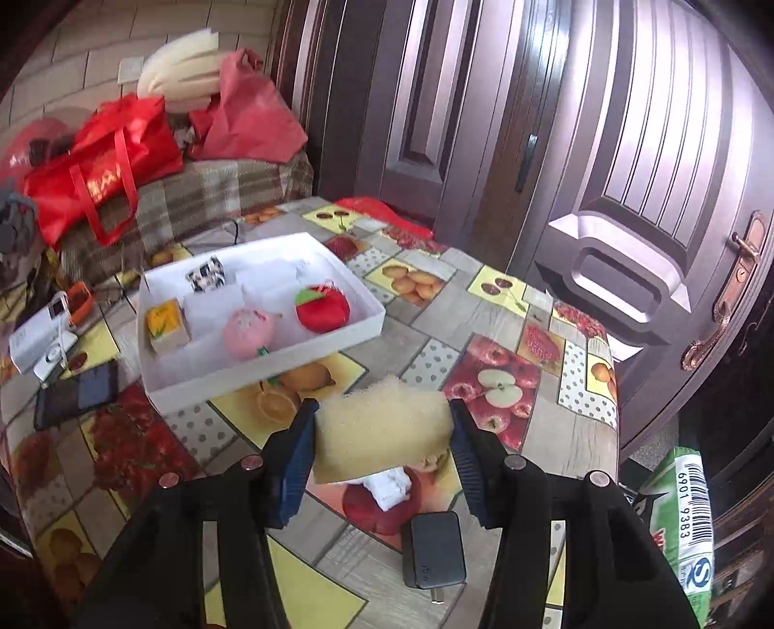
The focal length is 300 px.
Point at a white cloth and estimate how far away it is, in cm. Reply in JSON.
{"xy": [390, 486], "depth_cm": 22.5}
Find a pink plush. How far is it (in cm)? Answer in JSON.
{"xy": [250, 329], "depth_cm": 31.1}
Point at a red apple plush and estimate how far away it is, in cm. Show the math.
Position in the image: (323, 310)
Opposite edges: (297, 316), (347, 300)
Apparent size = sqrt((347 - 297)^2 + (316 - 300)^2) = 52 px
Actual size: about 6.7 cm
Distance = focal length * actual size / apparent size = 300 * 6.7 / 52 = 38.7 cm
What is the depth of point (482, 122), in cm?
63.5
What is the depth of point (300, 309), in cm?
35.8
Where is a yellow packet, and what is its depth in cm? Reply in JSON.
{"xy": [167, 324], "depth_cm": 30.4}
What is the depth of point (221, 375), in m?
0.269
